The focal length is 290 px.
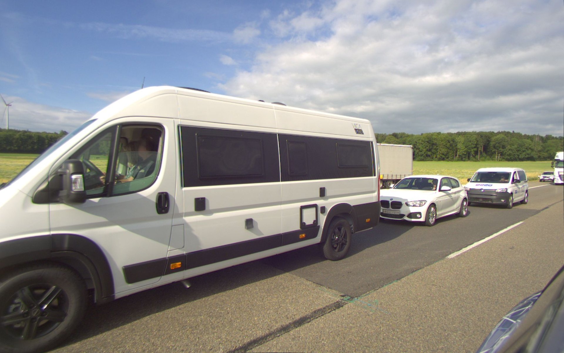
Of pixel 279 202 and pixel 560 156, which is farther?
pixel 560 156

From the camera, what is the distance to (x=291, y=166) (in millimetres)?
4216

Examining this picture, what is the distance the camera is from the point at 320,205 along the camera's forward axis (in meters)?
4.63

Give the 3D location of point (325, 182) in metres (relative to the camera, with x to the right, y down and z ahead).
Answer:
(0.75, 0.15, 4.71)

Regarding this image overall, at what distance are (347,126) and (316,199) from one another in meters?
1.51

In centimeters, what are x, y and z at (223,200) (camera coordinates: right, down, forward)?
(-66, 32, 351)

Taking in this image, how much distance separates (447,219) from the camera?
9.17 metres

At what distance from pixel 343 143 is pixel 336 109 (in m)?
0.56

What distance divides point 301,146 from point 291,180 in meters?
0.59

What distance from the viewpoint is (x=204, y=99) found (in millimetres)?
3474

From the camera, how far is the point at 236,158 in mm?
4329

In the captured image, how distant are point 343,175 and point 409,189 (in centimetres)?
491

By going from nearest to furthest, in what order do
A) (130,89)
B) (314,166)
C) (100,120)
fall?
(100,120), (130,89), (314,166)

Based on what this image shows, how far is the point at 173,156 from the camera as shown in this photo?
3.15m

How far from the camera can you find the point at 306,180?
4439 mm

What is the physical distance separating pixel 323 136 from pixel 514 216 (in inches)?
353

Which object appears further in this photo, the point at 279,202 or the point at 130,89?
the point at 279,202

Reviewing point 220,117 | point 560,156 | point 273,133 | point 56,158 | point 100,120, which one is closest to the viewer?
point 56,158

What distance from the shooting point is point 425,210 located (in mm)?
7967

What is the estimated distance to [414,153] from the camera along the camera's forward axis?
2832 cm

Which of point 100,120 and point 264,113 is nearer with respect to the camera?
point 100,120

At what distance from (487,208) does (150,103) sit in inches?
538

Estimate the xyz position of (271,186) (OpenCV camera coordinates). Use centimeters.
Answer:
(-9, 17, 399)
